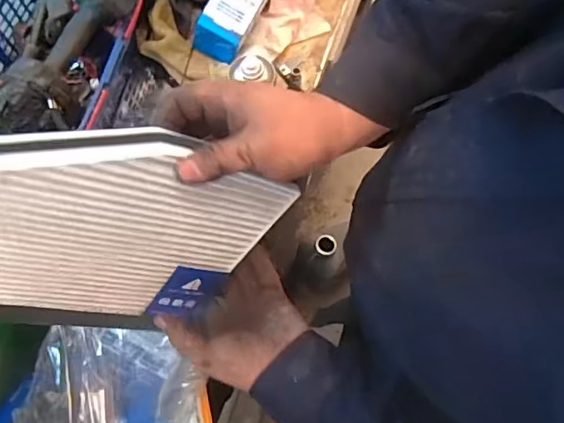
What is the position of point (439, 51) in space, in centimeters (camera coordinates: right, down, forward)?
(10.5, -10.8, 37.2)

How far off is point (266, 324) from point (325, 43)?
574 millimetres

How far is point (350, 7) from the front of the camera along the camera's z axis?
0.94m

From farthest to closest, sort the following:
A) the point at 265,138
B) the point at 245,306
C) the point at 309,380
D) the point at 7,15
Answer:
the point at 7,15
the point at 245,306
the point at 309,380
the point at 265,138

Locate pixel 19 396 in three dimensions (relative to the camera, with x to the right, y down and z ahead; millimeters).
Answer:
(-453, 320, 870)

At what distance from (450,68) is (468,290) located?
16.1cm

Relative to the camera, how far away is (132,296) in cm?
48.4

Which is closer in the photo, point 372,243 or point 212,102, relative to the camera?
point 212,102

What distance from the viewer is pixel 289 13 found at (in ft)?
2.81

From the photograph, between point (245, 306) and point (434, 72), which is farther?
point (245, 306)

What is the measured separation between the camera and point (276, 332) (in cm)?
44.5

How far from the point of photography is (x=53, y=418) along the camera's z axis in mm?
856

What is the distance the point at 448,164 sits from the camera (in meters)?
0.34

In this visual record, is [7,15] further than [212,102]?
Yes

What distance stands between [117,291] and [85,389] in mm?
418

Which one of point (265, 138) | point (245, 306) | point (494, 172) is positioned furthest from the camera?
point (245, 306)

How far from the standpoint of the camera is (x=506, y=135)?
305 millimetres

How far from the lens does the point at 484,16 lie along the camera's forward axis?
0.36 m

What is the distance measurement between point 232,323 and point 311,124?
0.21 meters

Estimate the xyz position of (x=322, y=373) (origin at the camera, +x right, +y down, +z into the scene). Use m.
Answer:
(0.031, 0.127, 0.419)

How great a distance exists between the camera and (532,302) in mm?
256

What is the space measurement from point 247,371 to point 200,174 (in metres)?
0.17

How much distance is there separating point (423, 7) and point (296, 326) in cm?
25.9
